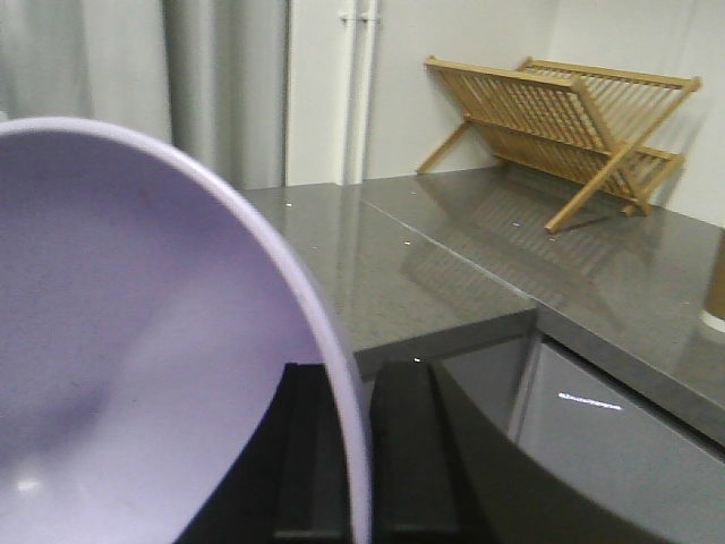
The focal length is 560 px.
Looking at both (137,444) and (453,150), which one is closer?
(137,444)

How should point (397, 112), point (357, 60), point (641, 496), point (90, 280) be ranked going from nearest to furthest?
1. point (90, 280)
2. point (641, 496)
3. point (357, 60)
4. point (397, 112)

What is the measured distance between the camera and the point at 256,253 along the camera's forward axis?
130 mm

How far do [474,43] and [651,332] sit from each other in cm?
85.8

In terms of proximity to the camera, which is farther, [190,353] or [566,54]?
[566,54]

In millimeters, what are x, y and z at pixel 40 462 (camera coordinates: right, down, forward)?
(-89, 58, 157)

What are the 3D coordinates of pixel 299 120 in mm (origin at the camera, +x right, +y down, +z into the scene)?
(-128, -281, 1183)

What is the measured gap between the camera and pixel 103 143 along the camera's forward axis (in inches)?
4.36

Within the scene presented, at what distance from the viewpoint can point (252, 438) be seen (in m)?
0.09

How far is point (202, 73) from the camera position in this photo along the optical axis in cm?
106.3

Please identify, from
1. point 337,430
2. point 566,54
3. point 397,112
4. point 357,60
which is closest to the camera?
point 337,430

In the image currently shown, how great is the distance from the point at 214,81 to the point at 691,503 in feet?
3.28

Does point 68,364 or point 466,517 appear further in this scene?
point 68,364

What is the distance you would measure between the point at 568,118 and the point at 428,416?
1053 millimetres

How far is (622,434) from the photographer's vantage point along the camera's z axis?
0.70m

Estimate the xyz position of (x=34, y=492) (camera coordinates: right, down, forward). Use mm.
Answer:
(-89, 66, 155)

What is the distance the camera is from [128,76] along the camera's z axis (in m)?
1.01

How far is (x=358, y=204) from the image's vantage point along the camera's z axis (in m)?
1.14

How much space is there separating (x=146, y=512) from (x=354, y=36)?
3.683ft

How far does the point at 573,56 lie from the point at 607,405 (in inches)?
38.66

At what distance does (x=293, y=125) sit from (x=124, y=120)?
32.9 centimetres

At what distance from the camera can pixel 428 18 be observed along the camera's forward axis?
48.80 inches

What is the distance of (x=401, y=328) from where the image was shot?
2.297 feet
